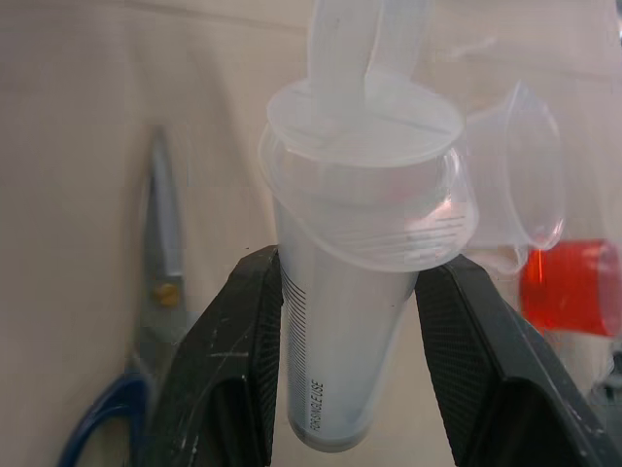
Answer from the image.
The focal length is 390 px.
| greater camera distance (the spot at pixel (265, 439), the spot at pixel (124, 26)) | the spot at pixel (124, 26) |
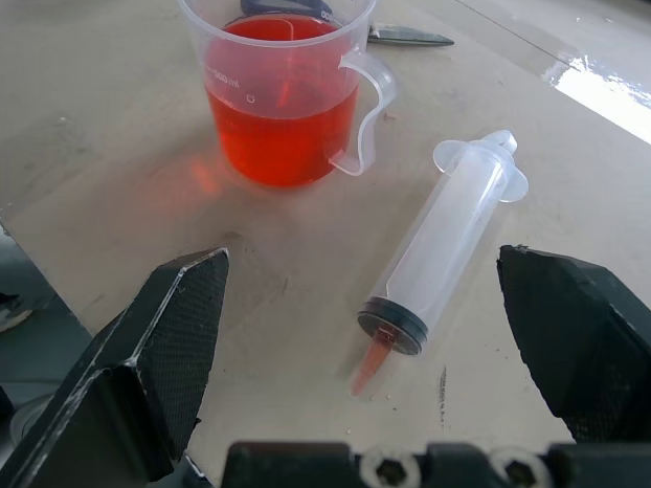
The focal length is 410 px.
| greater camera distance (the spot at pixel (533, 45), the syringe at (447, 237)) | the spot at pixel (533, 45) |
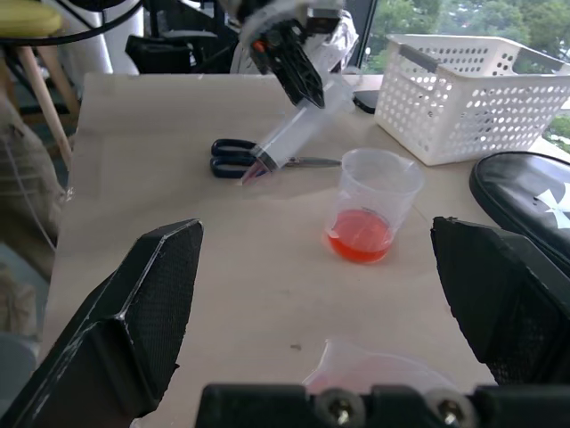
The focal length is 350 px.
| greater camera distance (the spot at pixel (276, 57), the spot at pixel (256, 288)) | the spot at pixel (276, 57) |
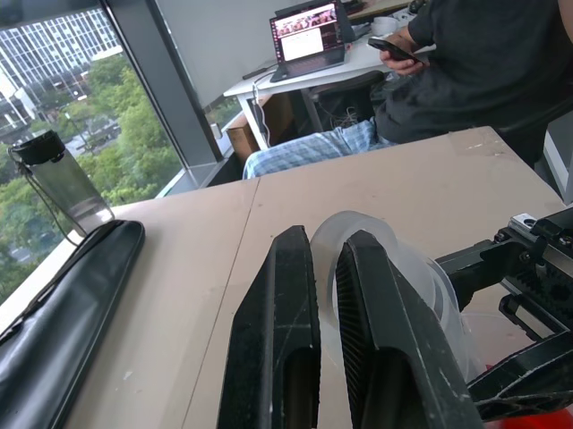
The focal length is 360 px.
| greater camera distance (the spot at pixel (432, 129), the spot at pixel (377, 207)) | the spot at pixel (432, 129) |
